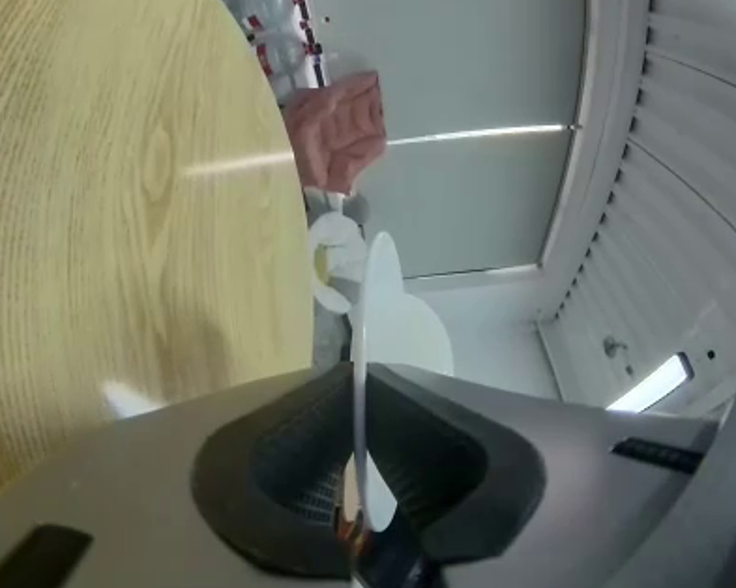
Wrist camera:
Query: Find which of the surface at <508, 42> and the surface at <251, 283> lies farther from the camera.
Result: The surface at <508, 42>.
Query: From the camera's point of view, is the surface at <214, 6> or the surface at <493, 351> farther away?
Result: The surface at <493, 351>.
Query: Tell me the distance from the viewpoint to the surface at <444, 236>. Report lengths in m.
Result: Around 2.8m.
